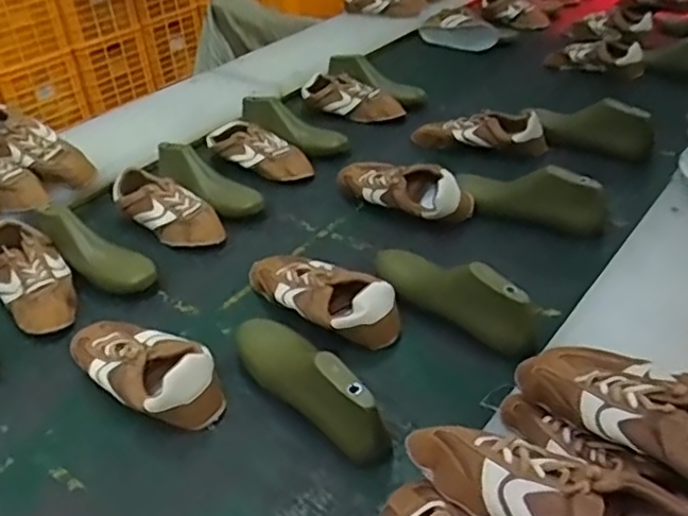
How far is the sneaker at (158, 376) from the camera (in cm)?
80.2
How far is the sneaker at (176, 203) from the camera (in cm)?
110.2
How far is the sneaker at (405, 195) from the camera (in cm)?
111.1
